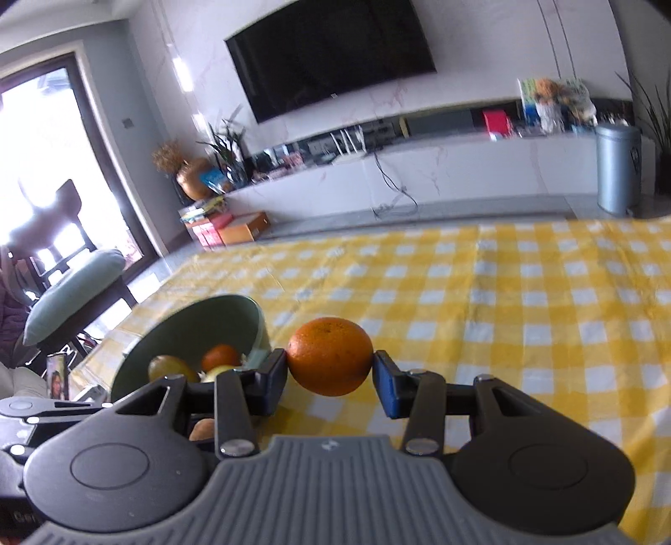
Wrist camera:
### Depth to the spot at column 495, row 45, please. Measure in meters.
Maybe 1.113 m.

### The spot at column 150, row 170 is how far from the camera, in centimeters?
Around 233.4 cm.

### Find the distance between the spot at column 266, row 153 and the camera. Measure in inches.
83.7 in or so.

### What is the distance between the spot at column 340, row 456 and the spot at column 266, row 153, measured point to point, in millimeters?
Straight line: 2336 mm.

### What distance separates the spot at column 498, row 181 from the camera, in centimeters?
About 136.2 cm from the camera.

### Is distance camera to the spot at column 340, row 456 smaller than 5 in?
yes

